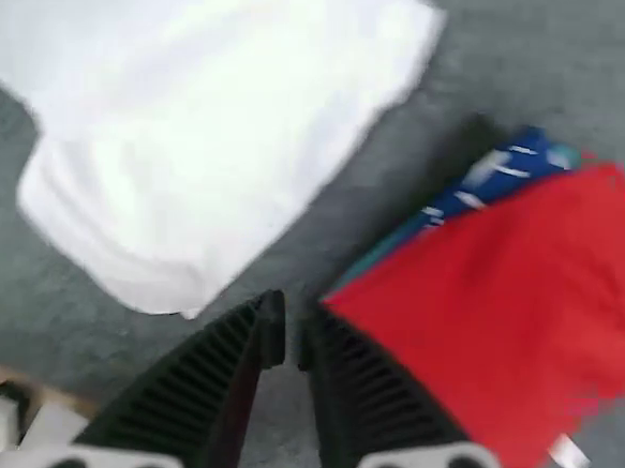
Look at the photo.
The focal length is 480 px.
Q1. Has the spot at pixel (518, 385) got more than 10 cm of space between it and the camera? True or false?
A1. True

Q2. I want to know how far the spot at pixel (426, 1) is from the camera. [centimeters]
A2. 27.9

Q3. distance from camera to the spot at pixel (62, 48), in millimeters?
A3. 237

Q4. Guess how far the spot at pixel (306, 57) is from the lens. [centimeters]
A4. 26.7

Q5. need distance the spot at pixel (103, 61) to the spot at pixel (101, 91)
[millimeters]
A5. 15

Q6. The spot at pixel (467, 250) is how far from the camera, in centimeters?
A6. 25.1

